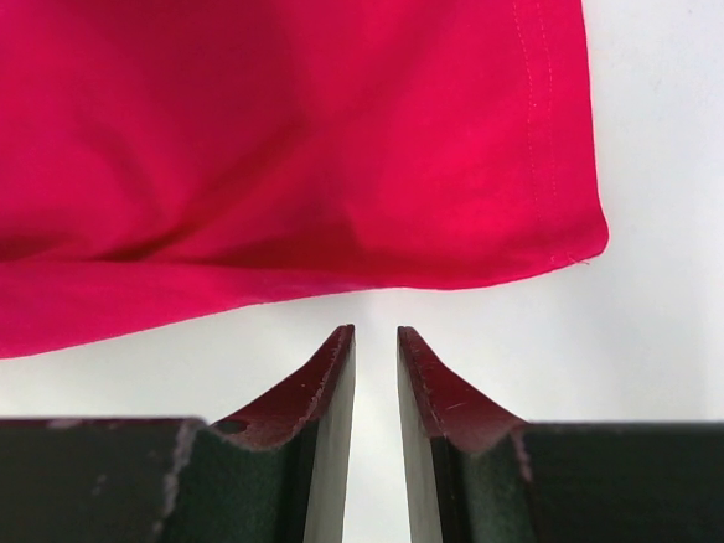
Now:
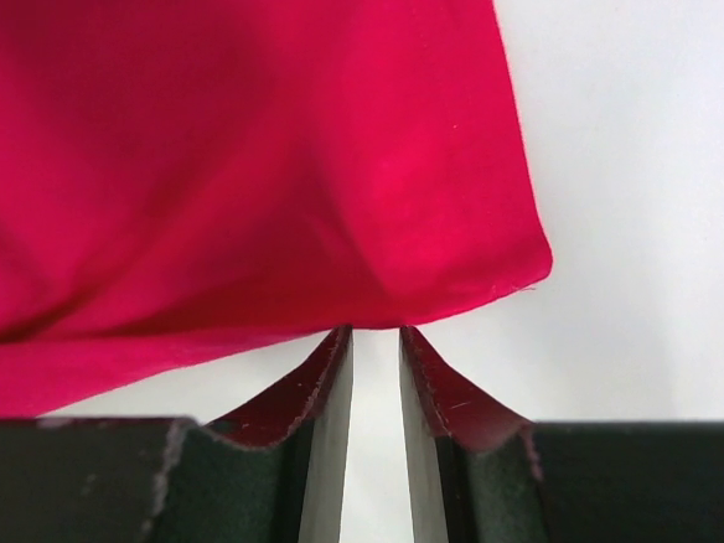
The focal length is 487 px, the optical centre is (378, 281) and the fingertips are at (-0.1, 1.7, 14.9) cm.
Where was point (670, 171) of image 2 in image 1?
[723, 167]
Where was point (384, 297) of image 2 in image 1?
[450, 258]
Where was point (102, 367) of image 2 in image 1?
[202, 292]
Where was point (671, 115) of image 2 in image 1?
out of view
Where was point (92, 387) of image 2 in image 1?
[192, 310]
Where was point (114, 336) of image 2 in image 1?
[215, 265]
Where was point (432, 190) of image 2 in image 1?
[506, 162]
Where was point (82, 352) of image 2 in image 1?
[191, 275]
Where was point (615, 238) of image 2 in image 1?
[667, 224]
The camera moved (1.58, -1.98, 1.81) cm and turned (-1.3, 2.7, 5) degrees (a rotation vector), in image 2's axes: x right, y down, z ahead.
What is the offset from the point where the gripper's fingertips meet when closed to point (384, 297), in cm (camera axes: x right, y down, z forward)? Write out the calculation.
In image 1: (450, 258)
Lens distortion: small
Corrected for the turn = (450, 258) rotated by (1.3, -2.7, -5) degrees = (424, 242)
Shift in y = 242 - 297 = -55 px
Pixels from centre = 242 - 281 = -39 px
Depth = (focal length × move down - pixels from centre × move ahead) / shift = (487 × (-1.98) - (-39) × 1.81) / (-55) = (-964.26 - (-70.59)) / (-55) = -893.67 / (-55) = 16.2 cm
Right of the camera = (x - centre x) × depth / focal length = (384 - 378) × 16.2 / 487 = 0.2 cm
Down from the camera = (y - centre y) × depth / focal length = (297 - 281) × 16.2 / 487 = 0.5 cm
From the fingertips = (right, down, depth) - fingertips = (0.2, 0.5, 16.2) - (-0.1, 1.7, 14.9) = (0.3, -1.2, 1.3) cm
Would the fingertips close on that exact spot? no
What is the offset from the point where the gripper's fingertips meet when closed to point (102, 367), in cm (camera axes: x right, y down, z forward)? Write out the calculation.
In image 1: (202, 292)
Lens distortion: small
Corrected for the turn = (202, 292) rotated by (1.3, -2.7, -5) degrees = (177, 298)
Shift in x = 177 - 102 = 75 px
Pixels from centre = 177 - 378 = -201 px
Depth = (focal length × move right - pixels from centre × move ahead) / shift = (487 × 1.58 - (-201) × 1.81) / 75 = (769.46 - (-363.81)) / 75 = 1133.27 / 75 = 15.1 cm
Right of the camera = (x - centre x) × depth / focal length = (102 - 378) × 15.1 / 487 = -8.6 cm
Down from the camera = (y - centre y) × depth / focal length = (367 - 281) × 15.1 / 487 = 2.7 cm
From the fingertips = (right, down, depth) - fingertips = (-8.6, 2.7, 15.1) - (-0.1, 1.7, 14.9) = (-8.5, 1.0, 0.2) cm
Would the fingertips close on that exact spot? no
